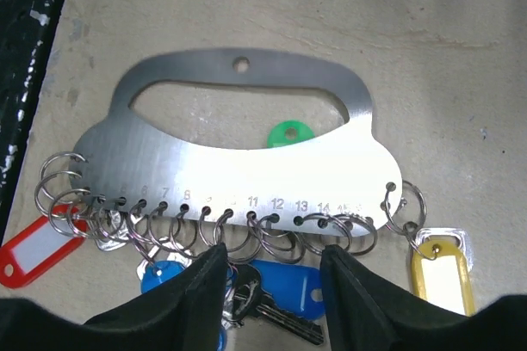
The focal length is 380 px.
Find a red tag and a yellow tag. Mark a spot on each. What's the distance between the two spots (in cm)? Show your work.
Red tag: pixel (39, 247), depth ≈ 17.3 cm
Yellow tag: pixel (439, 275), depth ≈ 15.6 cm
Gap in the image plane ≈ 17.9 cm
Depth gap = 17.3 − 15.6 = 1.7 cm
Straight-line distance = √(gap in the image plane² + depth gap²) = √(17.9² + 1.7²) = 18.0 cm
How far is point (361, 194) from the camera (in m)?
0.164
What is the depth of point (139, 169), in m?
0.175
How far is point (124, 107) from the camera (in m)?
0.182
